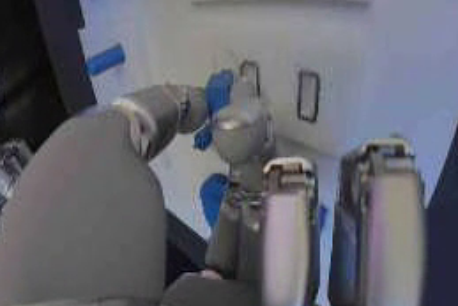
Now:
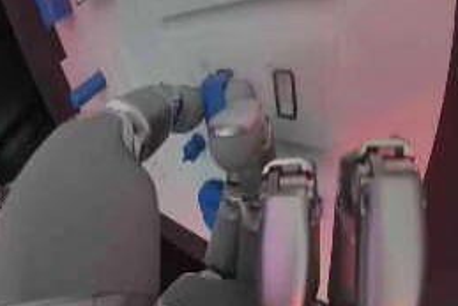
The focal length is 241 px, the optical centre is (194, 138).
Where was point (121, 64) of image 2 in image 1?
[143, 41]
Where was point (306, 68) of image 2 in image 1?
[332, 73]
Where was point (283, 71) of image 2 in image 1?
[310, 73]
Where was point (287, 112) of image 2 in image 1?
[307, 114]
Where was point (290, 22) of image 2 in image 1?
[322, 27]
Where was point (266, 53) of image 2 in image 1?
[294, 53]
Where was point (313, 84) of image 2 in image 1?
[336, 90]
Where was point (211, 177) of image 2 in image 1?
[213, 172]
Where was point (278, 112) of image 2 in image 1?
[298, 113]
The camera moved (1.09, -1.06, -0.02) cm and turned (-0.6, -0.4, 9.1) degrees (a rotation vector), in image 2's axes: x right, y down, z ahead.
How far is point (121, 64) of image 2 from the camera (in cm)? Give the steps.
Match in image 1: (143, 41)
Lens distortion: too large to triangulate
Estimated depth ≈ 20.7 cm
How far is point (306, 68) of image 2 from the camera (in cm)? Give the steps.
Match in image 1: (332, 73)
Lens distortion: too large to triangulate
Estimated depth ≈ 10.9 cm
